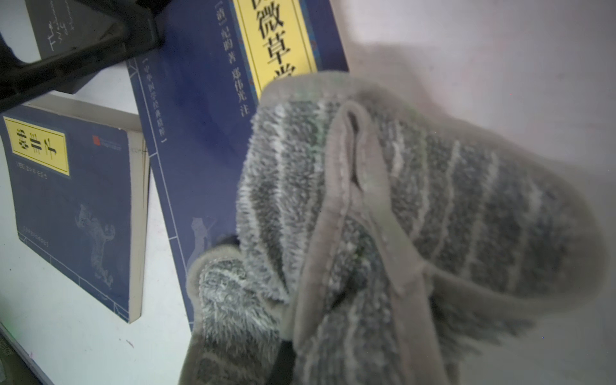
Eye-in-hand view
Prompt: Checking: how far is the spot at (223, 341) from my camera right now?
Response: Roughly 10.3 cm.

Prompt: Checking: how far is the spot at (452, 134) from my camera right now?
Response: Roughly 7.4 cm.

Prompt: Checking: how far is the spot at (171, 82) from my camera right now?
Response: Roughly 12.0 cm.

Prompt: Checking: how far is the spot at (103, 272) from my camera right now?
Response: Roughly 16.3 cm.

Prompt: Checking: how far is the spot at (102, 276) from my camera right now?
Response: Roughly 16.4 cm.

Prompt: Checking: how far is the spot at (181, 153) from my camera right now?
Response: Roughly 12.3 cm.

